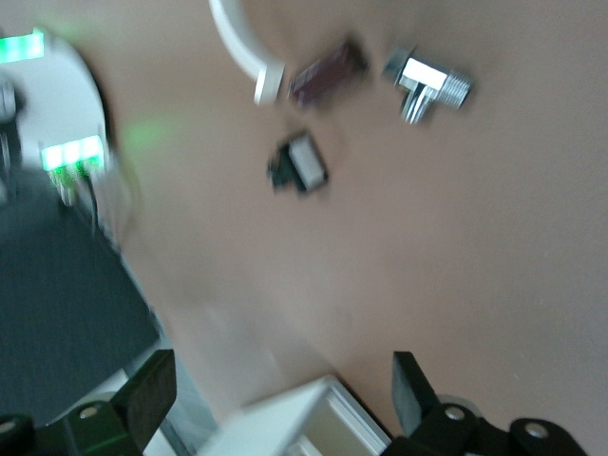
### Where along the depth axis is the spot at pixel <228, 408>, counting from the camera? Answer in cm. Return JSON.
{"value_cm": 75.5}

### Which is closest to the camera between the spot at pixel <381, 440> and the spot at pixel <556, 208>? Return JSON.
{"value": "spot at pixel <556, 208>"}

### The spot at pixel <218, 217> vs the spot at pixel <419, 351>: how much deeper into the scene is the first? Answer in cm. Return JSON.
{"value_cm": 9.9}

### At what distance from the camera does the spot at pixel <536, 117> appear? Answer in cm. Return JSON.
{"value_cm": 22.9}

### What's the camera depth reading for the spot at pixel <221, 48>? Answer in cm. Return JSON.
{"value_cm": 35.1}

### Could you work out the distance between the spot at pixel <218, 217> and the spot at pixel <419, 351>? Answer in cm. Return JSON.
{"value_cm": 28.9}

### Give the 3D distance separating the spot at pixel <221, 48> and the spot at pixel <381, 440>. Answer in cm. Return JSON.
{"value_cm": 48.4}

